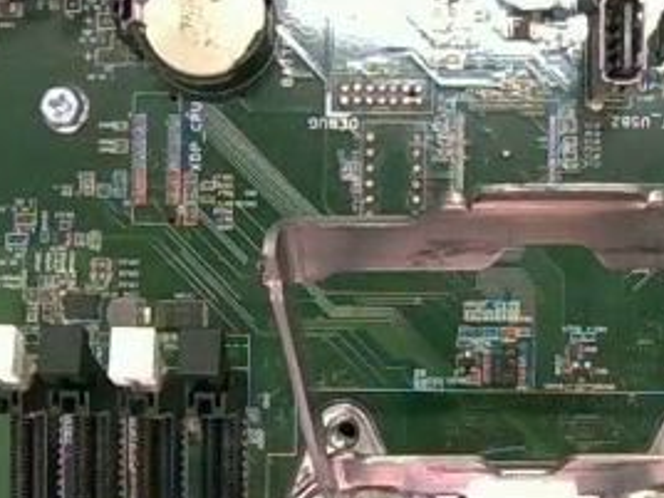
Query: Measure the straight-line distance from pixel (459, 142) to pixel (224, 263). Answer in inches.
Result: Around 1.7 in.
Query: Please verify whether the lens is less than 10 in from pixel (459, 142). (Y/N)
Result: Y.
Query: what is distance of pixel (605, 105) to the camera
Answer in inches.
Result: Around 6.3 in.
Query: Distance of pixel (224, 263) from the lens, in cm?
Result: Around 16.6 cm.
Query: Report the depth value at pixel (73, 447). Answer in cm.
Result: Around 16.2 cm.
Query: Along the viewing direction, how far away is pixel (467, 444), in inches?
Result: Around 6.2 in.
